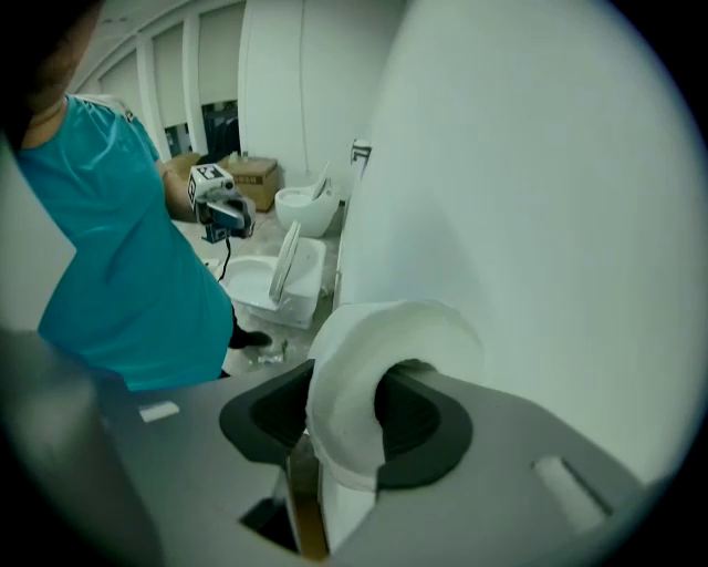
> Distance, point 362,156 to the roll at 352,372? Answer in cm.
112.0 cm or so.
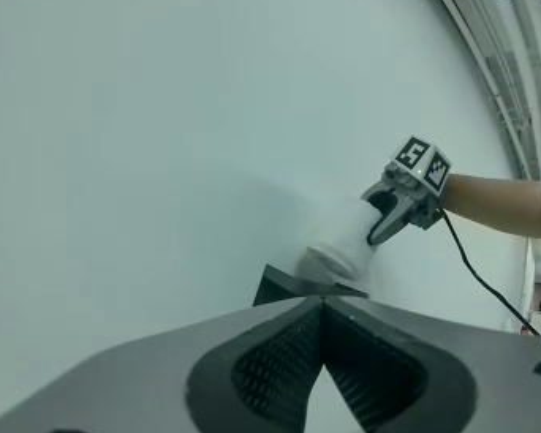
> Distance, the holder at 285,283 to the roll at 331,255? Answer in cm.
8.2 cm or so.
